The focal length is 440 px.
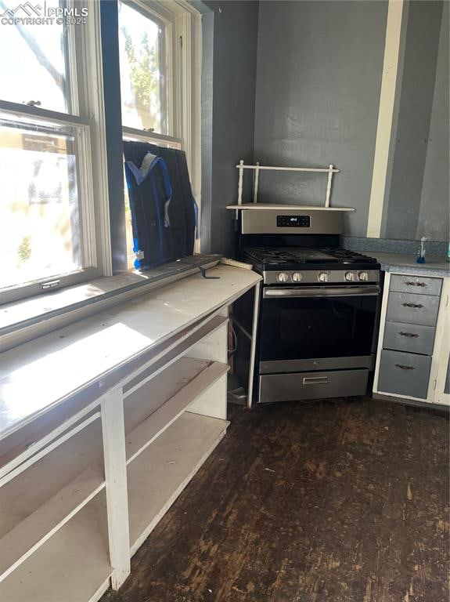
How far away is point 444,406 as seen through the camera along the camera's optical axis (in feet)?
9.01

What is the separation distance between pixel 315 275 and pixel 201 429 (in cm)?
109

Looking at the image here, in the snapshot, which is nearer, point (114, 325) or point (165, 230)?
point (114, 325)

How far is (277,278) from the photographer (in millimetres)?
2541

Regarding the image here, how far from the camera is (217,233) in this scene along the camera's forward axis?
2.96 meters

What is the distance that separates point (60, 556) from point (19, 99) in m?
1.58

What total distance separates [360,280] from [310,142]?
1.25 metres

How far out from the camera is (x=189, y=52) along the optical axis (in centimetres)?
256

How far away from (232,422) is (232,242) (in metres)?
1.28

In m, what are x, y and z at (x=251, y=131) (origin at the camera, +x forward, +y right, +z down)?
(3.36, 0.20, -1.29)

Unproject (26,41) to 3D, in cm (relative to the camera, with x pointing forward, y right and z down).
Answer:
(157, -71, -92)

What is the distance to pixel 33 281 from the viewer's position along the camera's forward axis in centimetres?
168

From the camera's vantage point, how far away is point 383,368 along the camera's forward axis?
9.22 ft

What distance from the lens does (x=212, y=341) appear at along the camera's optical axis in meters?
2.38

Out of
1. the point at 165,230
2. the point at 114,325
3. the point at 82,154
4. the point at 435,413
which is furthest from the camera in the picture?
the point at 435,413

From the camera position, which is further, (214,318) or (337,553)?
(214,318)

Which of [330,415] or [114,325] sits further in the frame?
[330,415]

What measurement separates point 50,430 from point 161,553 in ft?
2.77

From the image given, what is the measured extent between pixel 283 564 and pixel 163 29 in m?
2.65

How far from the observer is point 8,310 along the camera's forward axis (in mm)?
1466

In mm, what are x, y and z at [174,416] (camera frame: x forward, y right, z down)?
(1726, -199, 451)

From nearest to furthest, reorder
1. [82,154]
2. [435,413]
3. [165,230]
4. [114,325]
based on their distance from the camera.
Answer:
[114,325]
[82,154]
[165,230]
[435,413]

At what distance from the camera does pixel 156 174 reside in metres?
2.18
